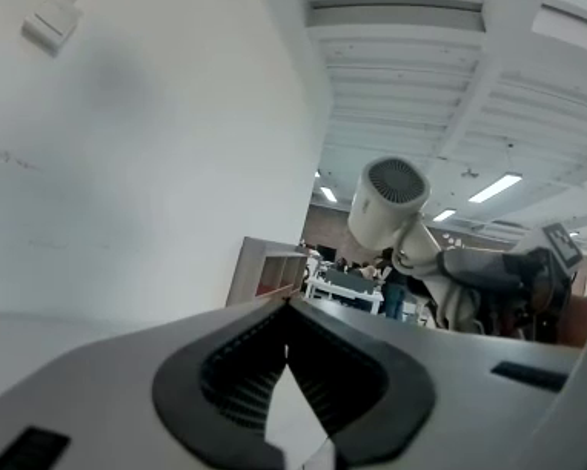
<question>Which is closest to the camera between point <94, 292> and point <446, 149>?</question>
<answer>It's point <94, 292>.</answer>
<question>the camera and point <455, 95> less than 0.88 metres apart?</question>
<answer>no</answer>
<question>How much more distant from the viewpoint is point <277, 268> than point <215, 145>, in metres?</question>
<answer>About 0.61 metres.</answer>
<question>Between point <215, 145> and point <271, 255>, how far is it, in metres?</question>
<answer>Best guess: 0.61 metres.</answer>
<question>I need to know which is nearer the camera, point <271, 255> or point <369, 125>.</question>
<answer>Point <271, 255> is nearer.</answer>
